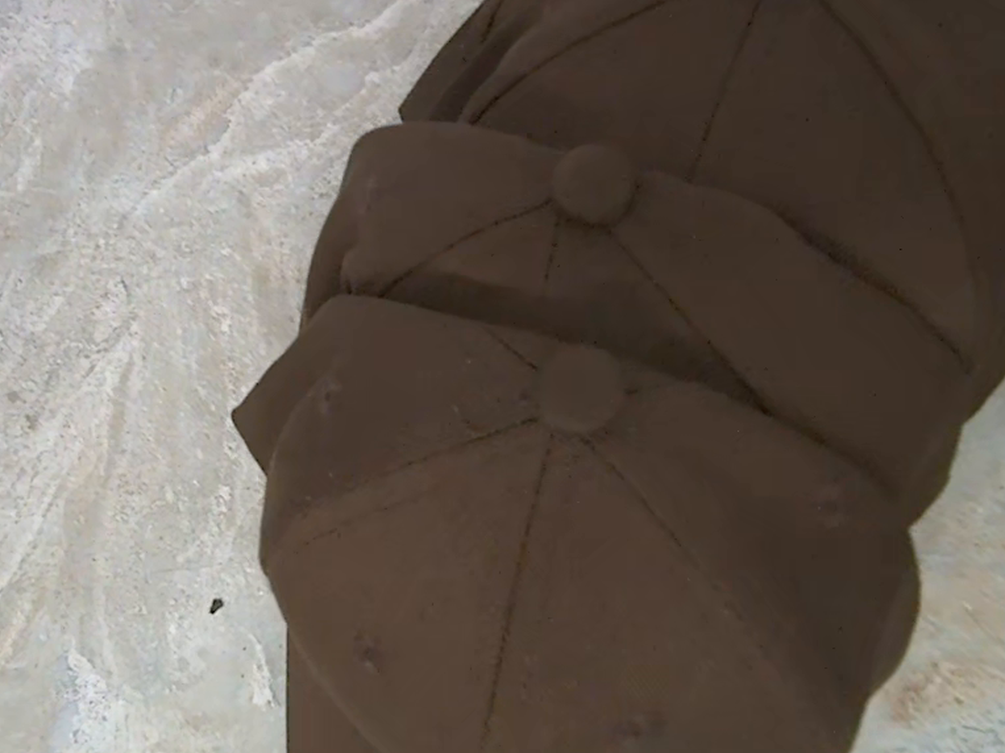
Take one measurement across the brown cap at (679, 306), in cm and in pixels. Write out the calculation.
True size ~ 14.8 cm
Edges: (342, 191), (970, 405)
Size in pixels = sqrt((970 - 342)**2 + (405 - 191)**2) = 663 px
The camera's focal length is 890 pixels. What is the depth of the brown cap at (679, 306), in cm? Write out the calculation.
Depth = focal length * true size / size in pixels = 890 * 14.8 / 663 = 19.9 cm
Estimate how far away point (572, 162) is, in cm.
17.4
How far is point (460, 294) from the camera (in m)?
0.183
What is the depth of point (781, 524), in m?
0.165
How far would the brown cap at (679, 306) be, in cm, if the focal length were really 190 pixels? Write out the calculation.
Depth = focal length * true size / size in pixels = 190 * 14.8 / 663 = 4.2 cm
